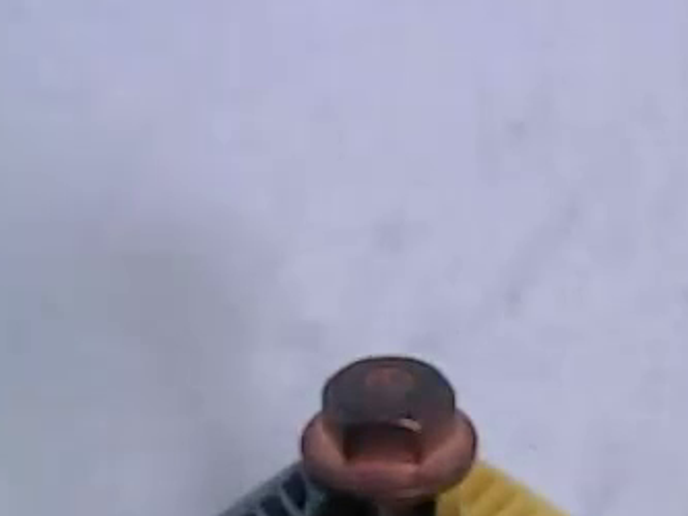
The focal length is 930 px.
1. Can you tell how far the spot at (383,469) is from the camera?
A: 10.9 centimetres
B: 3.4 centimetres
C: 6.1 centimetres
A
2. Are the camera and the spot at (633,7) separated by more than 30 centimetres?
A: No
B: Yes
A
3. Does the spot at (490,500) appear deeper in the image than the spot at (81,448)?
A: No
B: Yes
A
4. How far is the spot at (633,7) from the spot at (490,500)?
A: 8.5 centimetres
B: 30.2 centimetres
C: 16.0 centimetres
A
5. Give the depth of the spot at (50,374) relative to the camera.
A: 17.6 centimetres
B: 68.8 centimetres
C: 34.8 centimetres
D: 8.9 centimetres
A
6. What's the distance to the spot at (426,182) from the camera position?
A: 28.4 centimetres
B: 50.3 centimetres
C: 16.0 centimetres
C
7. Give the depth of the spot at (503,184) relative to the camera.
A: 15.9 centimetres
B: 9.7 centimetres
A
